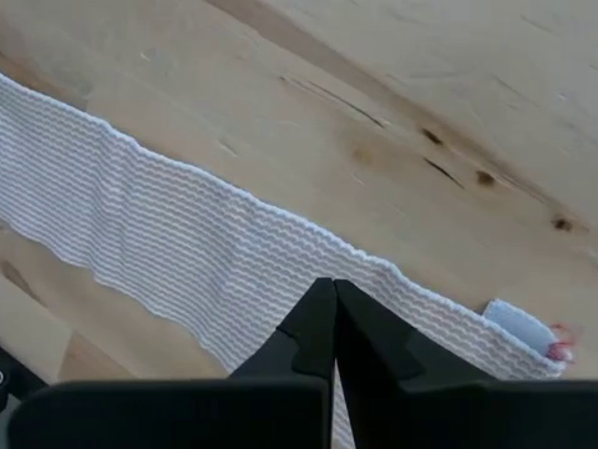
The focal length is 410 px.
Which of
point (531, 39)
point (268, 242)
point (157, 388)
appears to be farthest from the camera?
point (268, 242)

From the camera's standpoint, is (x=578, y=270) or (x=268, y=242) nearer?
(x=578, y=270)

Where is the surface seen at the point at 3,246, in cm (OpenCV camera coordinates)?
(-16.0, 1.2, 21.4)

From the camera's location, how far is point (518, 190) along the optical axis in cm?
12.6

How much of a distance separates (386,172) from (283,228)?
44mm

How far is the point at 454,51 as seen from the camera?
0.398 feet

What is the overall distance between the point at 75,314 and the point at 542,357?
214mm

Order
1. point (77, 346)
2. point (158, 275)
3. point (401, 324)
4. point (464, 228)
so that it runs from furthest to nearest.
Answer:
point (77, 346) → point (158, 275) → point (464, 228) → point (401, 324)

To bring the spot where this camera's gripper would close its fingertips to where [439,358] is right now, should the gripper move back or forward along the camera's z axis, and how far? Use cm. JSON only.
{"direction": "back", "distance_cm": 4.5}

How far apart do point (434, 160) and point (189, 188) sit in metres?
0.09

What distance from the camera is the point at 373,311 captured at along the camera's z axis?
0.09 metres

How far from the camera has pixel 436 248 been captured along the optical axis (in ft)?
0.46

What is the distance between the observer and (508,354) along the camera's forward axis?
0.14 metres

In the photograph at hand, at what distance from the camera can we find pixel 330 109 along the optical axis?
138mm

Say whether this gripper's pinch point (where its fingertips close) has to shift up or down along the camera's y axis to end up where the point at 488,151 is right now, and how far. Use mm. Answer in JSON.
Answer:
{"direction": "up", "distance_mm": 42}

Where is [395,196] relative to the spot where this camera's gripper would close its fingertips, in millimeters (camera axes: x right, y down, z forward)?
(24, -29, 30)

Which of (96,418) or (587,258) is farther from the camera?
(587,258)

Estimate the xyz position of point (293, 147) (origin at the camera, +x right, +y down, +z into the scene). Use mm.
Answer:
(-2, -28, 146)

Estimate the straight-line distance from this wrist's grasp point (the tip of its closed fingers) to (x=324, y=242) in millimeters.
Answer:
44

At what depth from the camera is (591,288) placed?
12.7 cm

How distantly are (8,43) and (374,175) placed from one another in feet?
0.56

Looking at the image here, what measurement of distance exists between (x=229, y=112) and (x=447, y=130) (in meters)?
0.08

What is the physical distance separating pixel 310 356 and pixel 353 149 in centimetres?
9.0

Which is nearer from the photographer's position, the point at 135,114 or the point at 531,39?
the point at 531,39

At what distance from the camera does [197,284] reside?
17.8 centimetres

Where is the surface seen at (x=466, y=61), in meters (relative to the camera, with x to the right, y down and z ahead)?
(0.050, -0.049, 0.121)

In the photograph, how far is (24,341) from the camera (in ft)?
0.76
